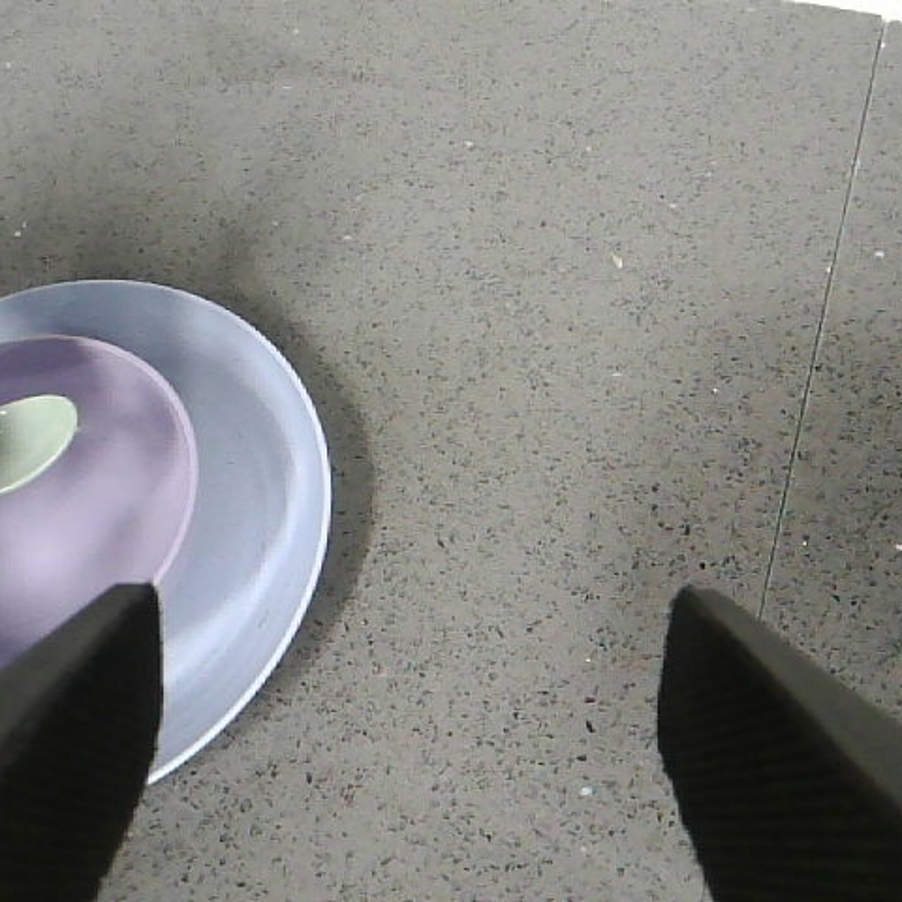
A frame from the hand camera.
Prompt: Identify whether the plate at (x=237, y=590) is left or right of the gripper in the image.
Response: It's left for the plate at (x=237, y=590).

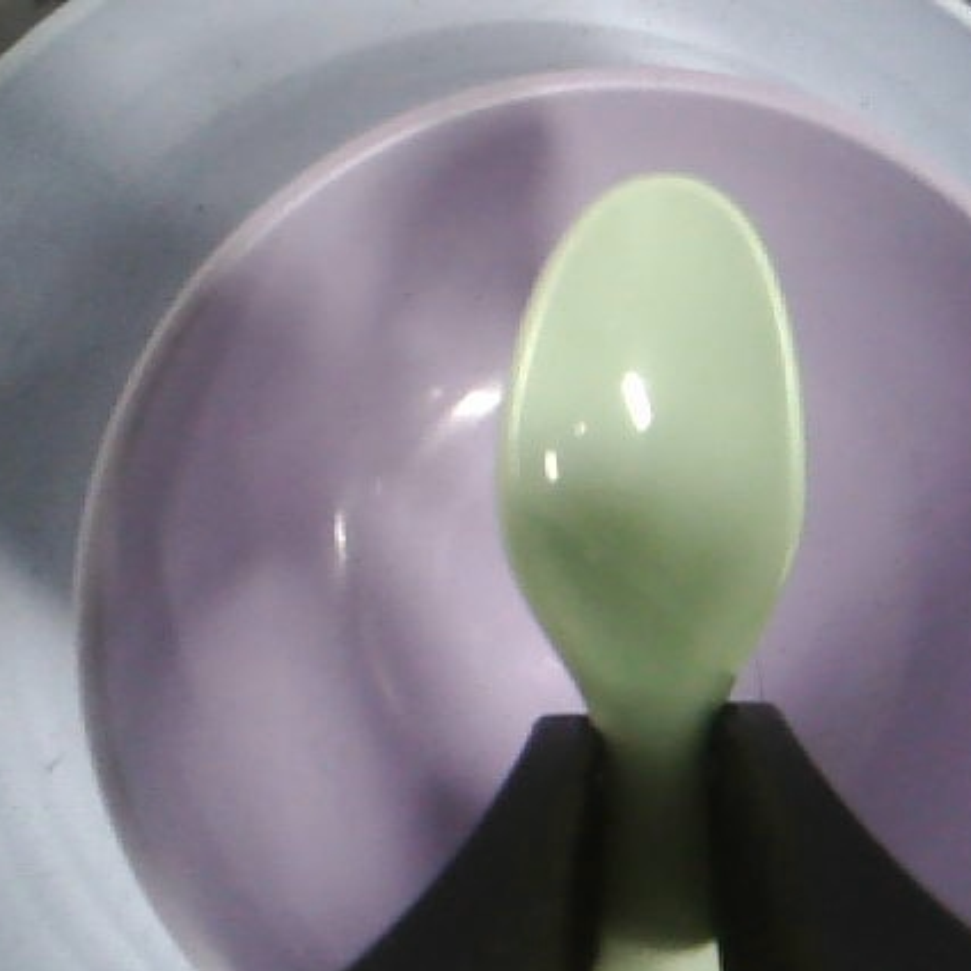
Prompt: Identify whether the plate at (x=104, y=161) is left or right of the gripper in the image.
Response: It's left for the plate at (x=104, y=161).

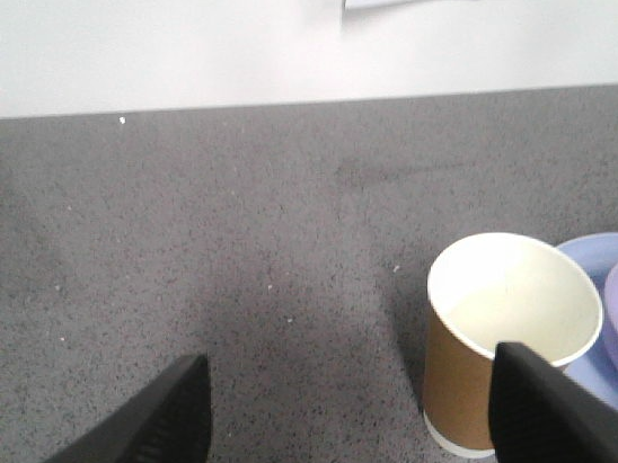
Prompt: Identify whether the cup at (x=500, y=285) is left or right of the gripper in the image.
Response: It's right for the cup at (x=500, y=285).

